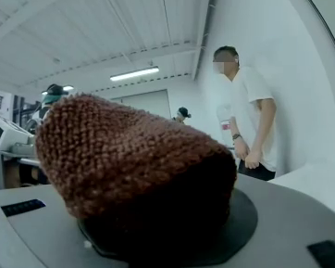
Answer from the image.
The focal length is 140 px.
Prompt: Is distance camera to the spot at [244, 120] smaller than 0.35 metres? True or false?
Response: False

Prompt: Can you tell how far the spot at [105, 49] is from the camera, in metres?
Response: 2.25 metres

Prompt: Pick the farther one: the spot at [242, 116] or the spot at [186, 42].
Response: The spot at [186, 42]

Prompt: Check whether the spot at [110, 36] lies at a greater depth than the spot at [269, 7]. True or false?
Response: True

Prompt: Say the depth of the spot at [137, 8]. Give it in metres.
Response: 1.42 metres

